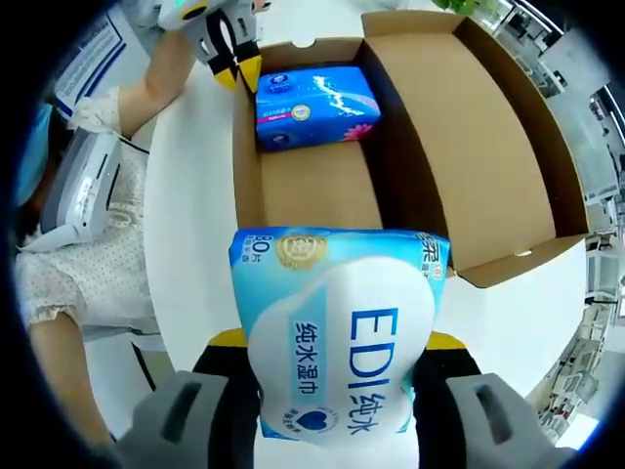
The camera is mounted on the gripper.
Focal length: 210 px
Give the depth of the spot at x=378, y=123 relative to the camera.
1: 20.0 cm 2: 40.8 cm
1
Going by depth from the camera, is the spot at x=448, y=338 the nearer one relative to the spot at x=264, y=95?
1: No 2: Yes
2
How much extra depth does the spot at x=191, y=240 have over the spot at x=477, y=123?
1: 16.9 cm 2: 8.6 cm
2
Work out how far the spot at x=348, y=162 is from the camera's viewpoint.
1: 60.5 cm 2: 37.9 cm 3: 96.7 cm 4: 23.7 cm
4
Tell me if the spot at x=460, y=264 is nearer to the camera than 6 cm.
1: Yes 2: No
2
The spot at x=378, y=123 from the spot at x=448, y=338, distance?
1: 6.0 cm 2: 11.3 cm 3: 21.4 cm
3
